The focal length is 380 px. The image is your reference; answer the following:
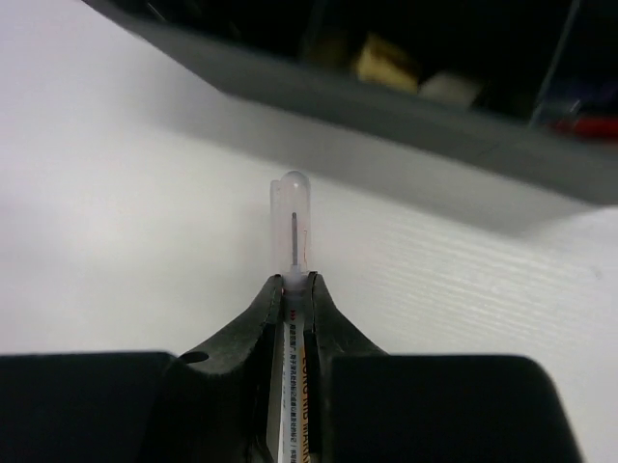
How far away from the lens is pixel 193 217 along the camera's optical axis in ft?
0.72

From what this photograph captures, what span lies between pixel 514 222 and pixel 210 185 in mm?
163

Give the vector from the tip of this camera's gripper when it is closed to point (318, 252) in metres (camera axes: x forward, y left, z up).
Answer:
(0.059, -0.009, 0.009)

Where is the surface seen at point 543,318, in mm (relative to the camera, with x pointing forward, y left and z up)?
(191, -118, -43)

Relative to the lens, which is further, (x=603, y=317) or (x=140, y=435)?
(x=603, y=317)

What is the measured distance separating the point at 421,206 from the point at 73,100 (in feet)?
0.70

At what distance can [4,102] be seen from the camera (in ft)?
0.78

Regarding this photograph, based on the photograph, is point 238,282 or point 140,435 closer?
point 140,435

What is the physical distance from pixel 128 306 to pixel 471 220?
20.1cm

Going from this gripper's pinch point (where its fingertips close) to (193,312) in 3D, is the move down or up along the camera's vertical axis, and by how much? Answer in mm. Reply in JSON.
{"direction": "down", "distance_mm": 26}

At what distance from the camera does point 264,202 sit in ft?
0.70

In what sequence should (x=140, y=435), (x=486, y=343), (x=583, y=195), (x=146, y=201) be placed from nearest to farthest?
(x=140, y=435) → (x=583, y=195) → (x=486, y=343) → (x=146, y=201)

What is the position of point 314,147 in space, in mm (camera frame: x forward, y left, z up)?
(207, -2, 47)

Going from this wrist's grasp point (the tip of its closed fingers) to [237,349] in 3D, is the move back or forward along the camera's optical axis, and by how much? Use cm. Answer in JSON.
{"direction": "back", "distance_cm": 7.1}

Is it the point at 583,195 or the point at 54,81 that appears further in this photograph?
the point at 54,81

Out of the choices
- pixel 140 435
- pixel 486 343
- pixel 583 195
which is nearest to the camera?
pixel 140 435

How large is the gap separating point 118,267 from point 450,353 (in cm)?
19.8

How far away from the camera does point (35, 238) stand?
0.24m

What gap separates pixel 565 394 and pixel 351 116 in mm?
175

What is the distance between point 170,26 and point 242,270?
0.13 metres

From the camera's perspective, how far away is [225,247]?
0.22m

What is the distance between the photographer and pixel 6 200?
0.784 feet

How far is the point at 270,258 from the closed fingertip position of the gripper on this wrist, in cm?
6.6

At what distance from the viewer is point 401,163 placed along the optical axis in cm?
20.0

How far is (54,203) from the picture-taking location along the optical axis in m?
0.23

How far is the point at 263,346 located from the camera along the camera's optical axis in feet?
0.27

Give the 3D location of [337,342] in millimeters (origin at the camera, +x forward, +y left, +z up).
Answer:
(82, -6, -23)
